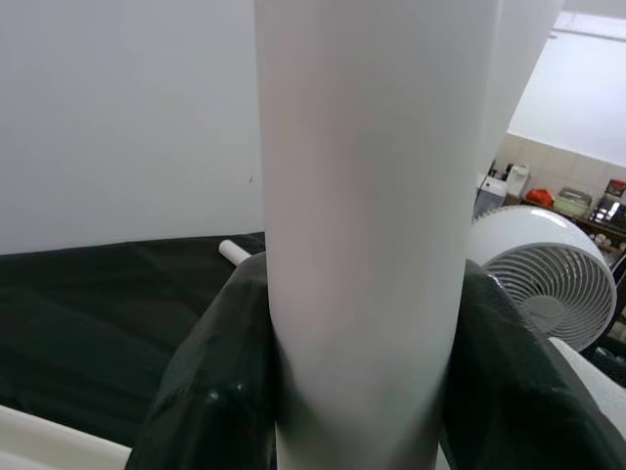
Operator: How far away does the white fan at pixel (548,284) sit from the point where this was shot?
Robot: Approx. 68.6 centimeters.
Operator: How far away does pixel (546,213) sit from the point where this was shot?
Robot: Approx. 70.9 centimeters.
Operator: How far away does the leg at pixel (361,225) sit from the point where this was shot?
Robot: Approx. 5.5 centimeters.
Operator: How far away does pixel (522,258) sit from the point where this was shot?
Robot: Approx. 66.2 centimeters.
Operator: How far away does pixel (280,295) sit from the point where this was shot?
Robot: Approx. 6.2 centimeters.
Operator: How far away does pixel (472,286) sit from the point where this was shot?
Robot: Approx. 7.0 centimeters.
